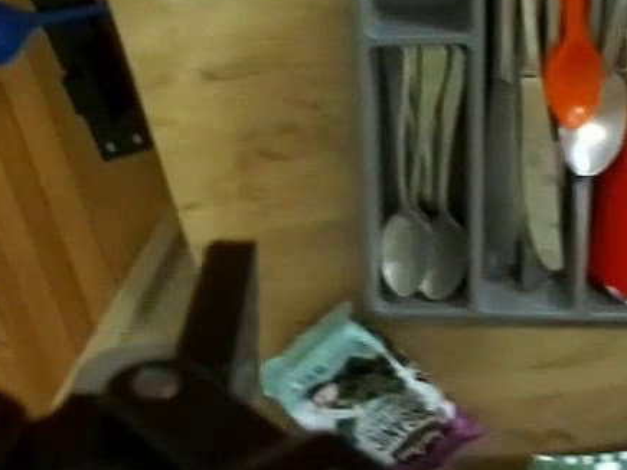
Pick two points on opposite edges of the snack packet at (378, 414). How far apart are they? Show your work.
Real span ≈ 13.7 cm
Edges: (294, 343), (440, 466)
Span in pixels = √((440 - 294)² + (466 - 343)²) = 191 px
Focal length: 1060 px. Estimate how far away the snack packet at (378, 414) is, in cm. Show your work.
Depth = focal length · real span / span in pixels = 1060 · 13.7 / 191 = 76.0 cm
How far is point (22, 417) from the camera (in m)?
0.109
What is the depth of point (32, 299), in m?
1.845
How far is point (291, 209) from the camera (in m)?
0.698
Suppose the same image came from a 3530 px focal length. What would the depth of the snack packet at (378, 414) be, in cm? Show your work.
Depth = focal length · real span / span in pixels = 3530 · 13.7 / 191 = 253.2 cm
